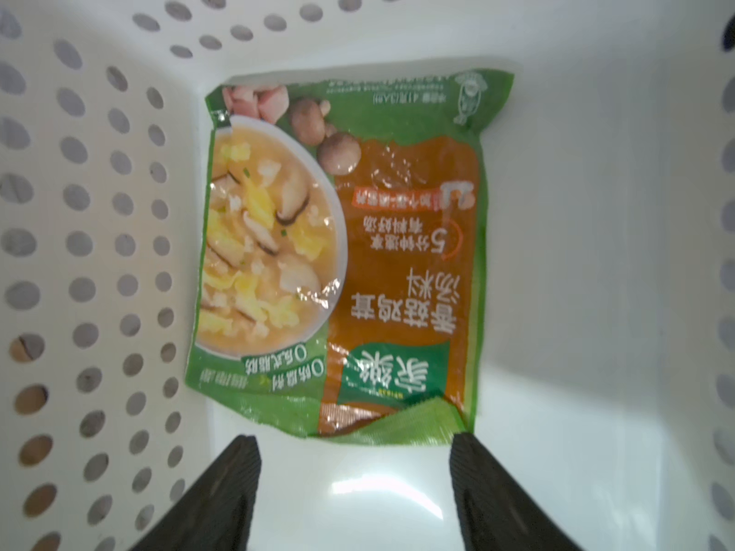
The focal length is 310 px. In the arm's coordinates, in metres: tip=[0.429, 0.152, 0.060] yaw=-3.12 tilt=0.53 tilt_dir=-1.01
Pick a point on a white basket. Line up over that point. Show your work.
White basket: at (642, 383)
Where the gripper would land: (380, 405)
Gap right in the image ≈ 0.092 m
Gap up in the image ≈ 0.015 m
Image right, in the arm's axes = (cos(yaw), sin(yaw)) = (cos(-3.12), sin(-3.12)) = (-1.000, -0.022)
Image up, in the arm's axes = (-sin(yaw), cos(yaw)) = (0.022, -1.000)
Move = gap right · image right + gap up · image up = 0.092 · (-1.000, -0.022) + 0.015 · (0.022, -1.000) = (-0.092, -0.017) m
Goal = tip + move = (0.429, 0.152) + (-0.092, -0.017) = (0.337, 0.135) m
Distance to move = √((-0.092)² + (-0.017)²) = 0.094 m
Lined up to begin with (within 0.02 m)? 0.094 ≥ 0.02, so no
